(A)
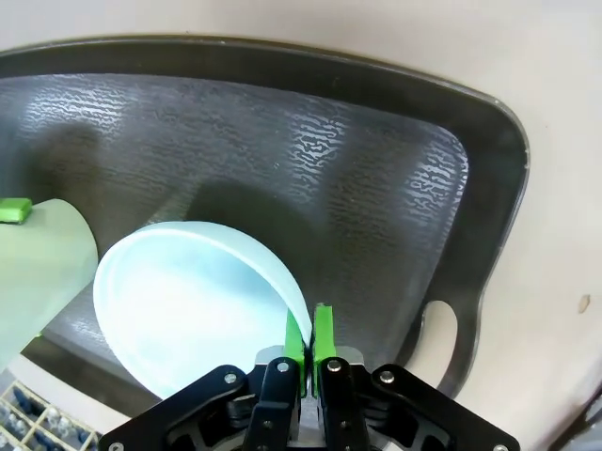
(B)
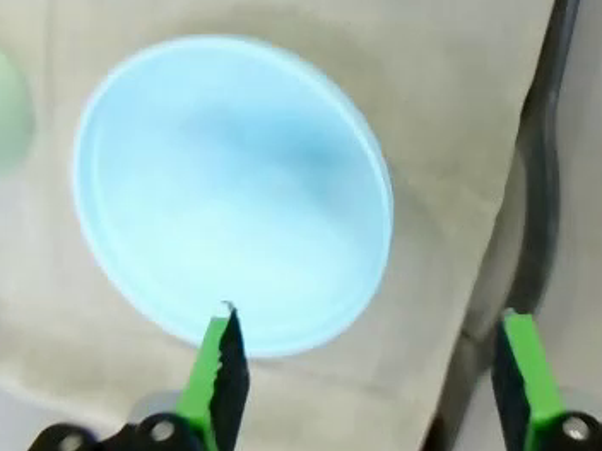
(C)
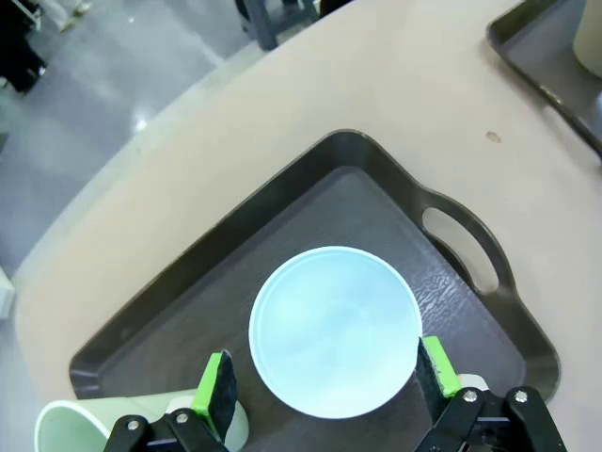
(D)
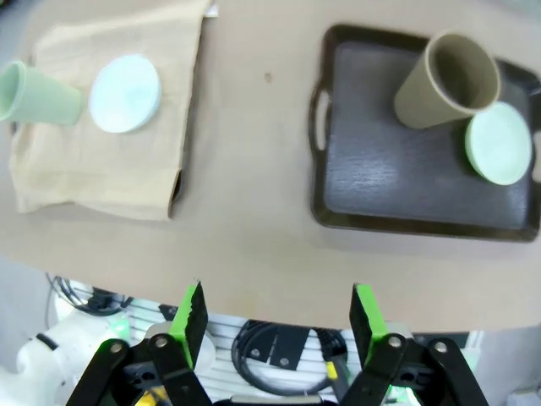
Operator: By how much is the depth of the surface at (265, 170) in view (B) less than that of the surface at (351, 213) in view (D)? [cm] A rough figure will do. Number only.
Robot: 20
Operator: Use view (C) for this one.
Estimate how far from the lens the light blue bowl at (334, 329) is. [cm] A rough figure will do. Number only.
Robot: 22
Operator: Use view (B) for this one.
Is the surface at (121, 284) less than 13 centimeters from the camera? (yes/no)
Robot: no
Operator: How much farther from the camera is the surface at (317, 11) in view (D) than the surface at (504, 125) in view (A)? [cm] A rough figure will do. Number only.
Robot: 28
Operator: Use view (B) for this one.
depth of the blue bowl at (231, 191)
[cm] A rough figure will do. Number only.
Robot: 22
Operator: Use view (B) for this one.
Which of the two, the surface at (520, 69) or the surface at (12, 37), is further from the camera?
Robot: surface at (12, 37)
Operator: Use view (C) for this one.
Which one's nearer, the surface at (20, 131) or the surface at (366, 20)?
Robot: surface at (366, 20)
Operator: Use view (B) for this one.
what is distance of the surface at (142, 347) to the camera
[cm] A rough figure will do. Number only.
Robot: 31
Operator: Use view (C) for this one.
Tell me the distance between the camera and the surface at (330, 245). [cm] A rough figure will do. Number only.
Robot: 28
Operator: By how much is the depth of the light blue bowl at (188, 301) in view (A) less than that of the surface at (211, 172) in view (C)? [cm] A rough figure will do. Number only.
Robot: 16
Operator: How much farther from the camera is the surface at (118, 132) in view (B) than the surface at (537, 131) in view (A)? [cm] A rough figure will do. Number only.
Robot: 7
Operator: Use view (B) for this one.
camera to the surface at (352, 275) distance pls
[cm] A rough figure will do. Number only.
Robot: 21
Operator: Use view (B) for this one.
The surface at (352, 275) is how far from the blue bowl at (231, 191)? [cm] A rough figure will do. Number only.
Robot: 5
